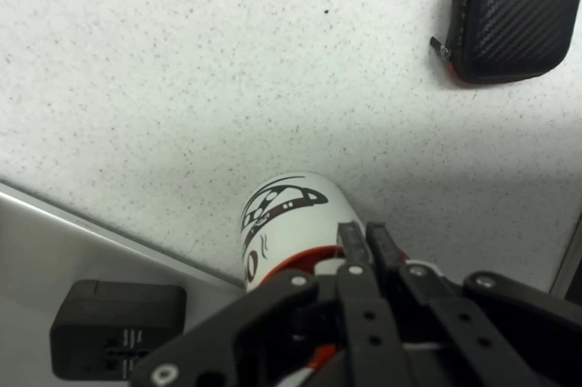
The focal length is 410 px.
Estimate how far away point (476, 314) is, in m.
0.099
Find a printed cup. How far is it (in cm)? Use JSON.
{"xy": [295, 228], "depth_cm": 20.2}
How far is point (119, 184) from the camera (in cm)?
26.5
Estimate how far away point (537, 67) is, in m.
0.245
